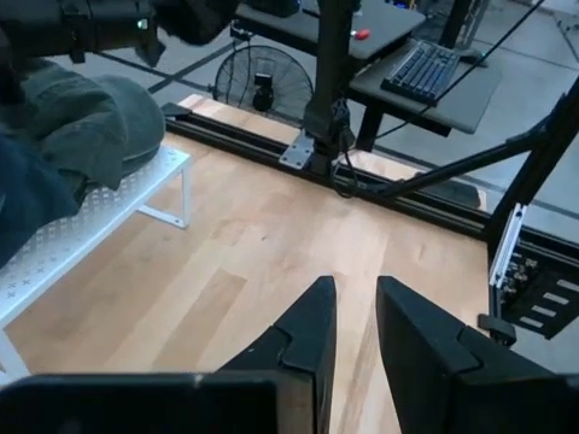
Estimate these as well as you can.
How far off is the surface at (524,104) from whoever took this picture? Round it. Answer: 348cm
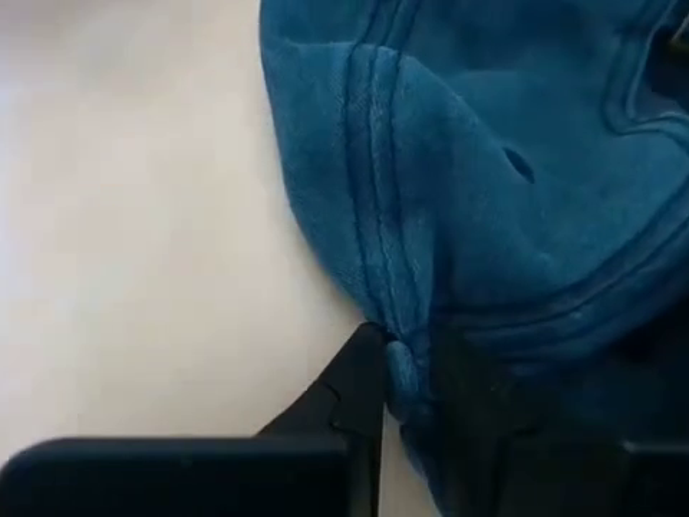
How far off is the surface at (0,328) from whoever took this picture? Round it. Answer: 11cm
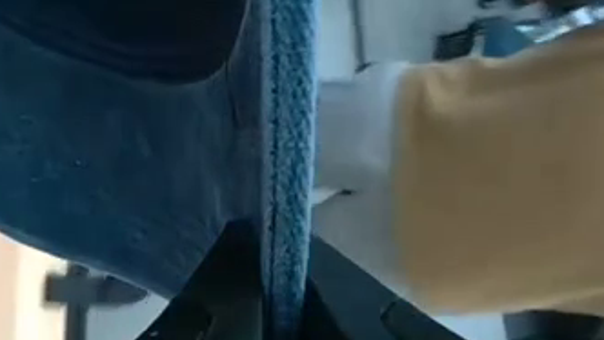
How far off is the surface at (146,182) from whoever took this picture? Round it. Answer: 14cm
